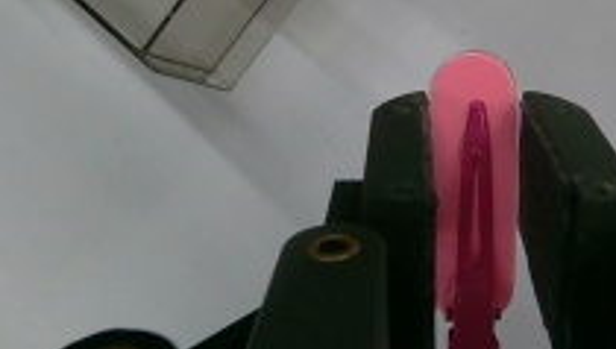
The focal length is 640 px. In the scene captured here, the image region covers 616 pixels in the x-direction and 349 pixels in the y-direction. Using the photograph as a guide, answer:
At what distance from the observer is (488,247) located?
93 mm

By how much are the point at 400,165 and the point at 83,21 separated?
0.159 metres

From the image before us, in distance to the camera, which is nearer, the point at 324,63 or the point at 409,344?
the point at 409,344

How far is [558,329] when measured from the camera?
7.7 cm

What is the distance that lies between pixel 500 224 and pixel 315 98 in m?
0.098

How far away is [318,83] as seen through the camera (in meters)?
0.184

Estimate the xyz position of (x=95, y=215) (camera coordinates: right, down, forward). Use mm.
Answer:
(-61, 11, 203)

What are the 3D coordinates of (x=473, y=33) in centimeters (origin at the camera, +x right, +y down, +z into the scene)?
(4.6, -3.9, 17.1)

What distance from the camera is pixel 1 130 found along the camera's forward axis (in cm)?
21.7

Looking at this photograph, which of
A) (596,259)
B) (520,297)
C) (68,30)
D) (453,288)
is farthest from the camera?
(68,30)

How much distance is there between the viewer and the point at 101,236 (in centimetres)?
20.2

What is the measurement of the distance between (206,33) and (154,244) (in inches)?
2.97

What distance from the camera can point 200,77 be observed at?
154 mm

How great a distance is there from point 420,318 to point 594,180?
0.089ft

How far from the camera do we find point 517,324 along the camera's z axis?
0.531 feet

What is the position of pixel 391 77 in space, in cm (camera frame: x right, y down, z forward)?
(2.4, -2.7, 17.8)

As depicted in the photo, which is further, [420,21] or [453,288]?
[420,21]

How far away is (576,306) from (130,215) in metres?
0.150

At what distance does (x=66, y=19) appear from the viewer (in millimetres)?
214

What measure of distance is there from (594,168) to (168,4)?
0.158 metres

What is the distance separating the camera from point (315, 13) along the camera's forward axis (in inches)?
7.33

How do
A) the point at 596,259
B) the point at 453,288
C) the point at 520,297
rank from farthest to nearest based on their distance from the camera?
the point at 520,297
the point at 453,288
the point at 596,259

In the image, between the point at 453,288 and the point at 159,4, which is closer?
the point at 453,288
